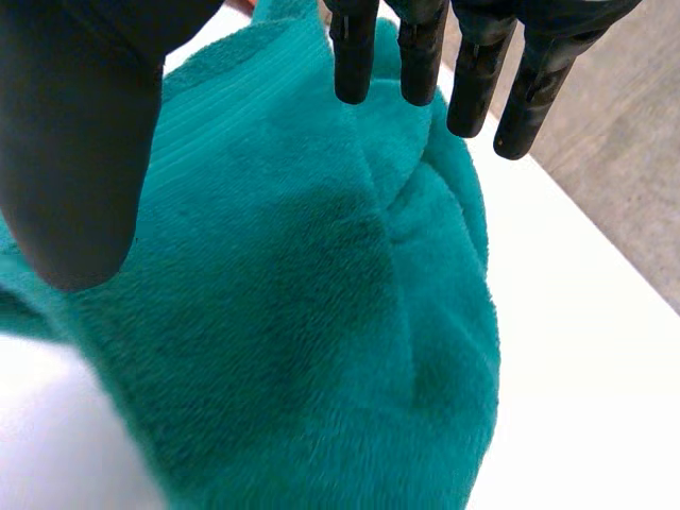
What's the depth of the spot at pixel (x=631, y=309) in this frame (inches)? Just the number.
18.5
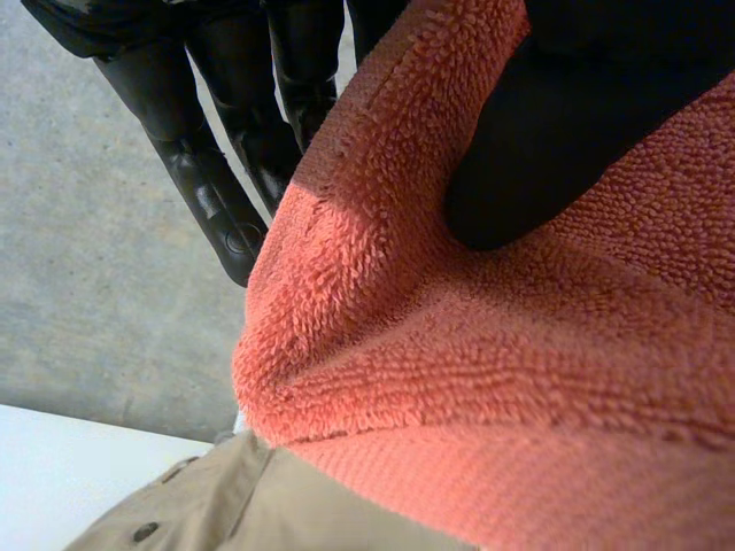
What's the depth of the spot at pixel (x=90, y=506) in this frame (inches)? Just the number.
18.3
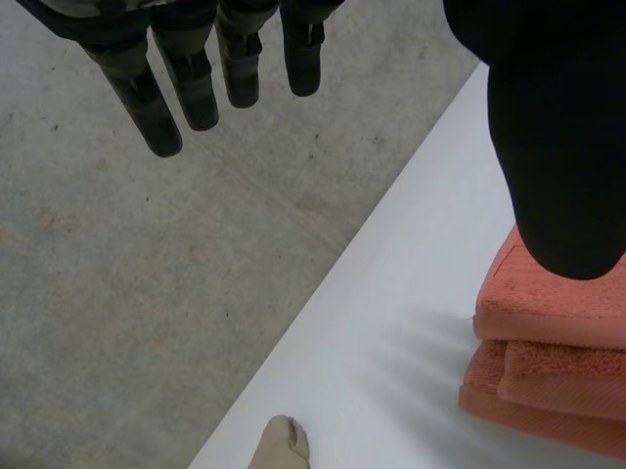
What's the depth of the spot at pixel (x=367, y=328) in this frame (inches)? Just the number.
16.2
